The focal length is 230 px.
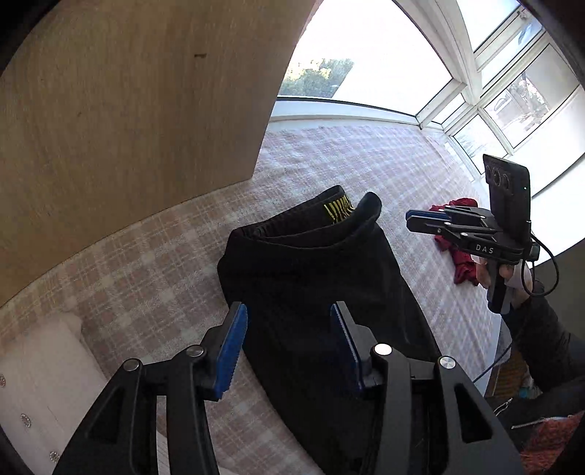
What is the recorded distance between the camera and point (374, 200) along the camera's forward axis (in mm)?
219

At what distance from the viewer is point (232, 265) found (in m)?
0.189

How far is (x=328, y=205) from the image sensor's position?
0.713ft

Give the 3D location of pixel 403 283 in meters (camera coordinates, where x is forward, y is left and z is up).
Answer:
(0.278, -0.157, -0.050)

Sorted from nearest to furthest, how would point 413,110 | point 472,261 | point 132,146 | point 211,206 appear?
point 132,146 < point 211,206 < point 472,261 < point 413,110

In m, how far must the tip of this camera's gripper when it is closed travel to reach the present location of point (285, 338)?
0.070

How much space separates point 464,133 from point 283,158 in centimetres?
163.1

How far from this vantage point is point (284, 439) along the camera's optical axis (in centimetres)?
15.1

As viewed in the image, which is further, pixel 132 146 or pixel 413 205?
pixel 413 205

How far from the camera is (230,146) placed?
0.633ft

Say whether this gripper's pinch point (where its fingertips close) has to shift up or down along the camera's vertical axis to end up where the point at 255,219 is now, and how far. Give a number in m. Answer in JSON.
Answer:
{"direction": "up", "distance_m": 0.064}

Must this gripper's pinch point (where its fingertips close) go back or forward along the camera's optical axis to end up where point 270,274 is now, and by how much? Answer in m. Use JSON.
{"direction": "forward", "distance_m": 0.068}

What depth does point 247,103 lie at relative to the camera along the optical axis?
16.3cm

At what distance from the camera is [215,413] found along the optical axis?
0.466ft

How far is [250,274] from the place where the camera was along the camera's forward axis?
7.66 inches

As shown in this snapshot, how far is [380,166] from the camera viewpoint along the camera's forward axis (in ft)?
1.280

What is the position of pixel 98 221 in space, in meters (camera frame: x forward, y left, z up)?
(0.134, 0.157, 0.021)

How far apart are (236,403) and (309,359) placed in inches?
2.96

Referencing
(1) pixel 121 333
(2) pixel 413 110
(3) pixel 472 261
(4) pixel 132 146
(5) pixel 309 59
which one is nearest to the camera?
(4) pixel 132 146

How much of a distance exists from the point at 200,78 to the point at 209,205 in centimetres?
13.0

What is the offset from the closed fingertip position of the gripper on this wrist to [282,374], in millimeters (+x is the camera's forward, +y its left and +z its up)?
(40, 6, -73)

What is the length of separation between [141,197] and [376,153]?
42.3cm

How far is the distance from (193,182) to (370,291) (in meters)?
0.219

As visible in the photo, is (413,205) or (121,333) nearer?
(121,333)

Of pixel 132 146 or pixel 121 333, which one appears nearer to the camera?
pixel 132 146

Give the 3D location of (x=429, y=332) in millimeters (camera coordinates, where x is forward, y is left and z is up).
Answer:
(253, -194, -118)

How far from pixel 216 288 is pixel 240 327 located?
3.95 inches
